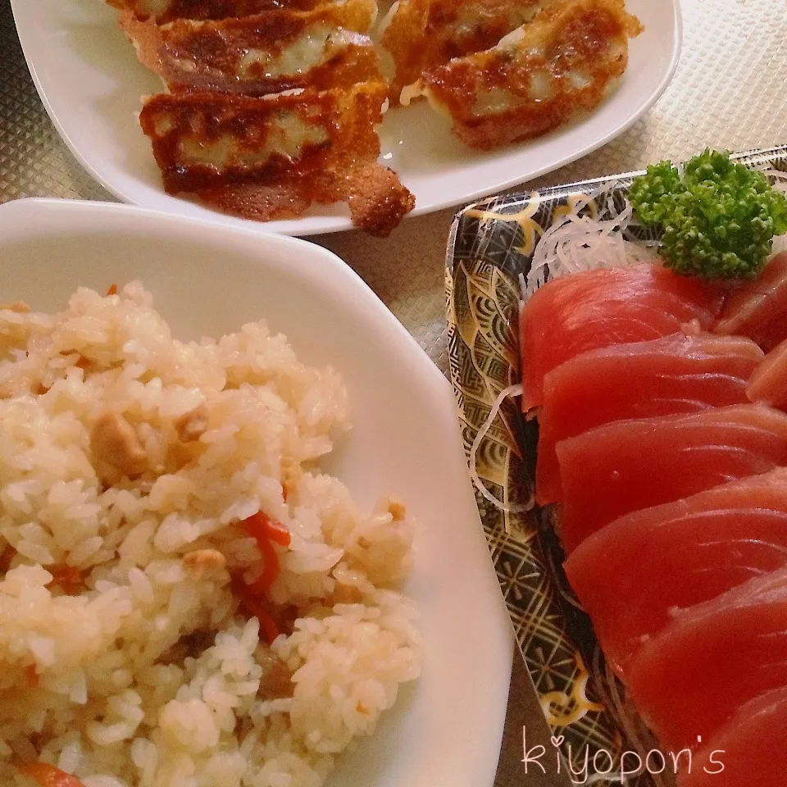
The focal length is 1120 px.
Of the browned gyoza crust at 278,154 and the shredded carrot in rice at 269,573, the more remote from the camera is the browned gyoza crust.
The physical width of the browned gyoza crust at 278,154 comes out to 0.039 m.
The 3D distance between the red tuna slice at 637,388 and the shredded carrot in rice at 269,573 comes to 0.102 m.
The red tuna slice at 637,388 sits 0.282 m from the camera.
Taking its longest dimension, the red tuna slice at 637,388 measures about 0.059 m.
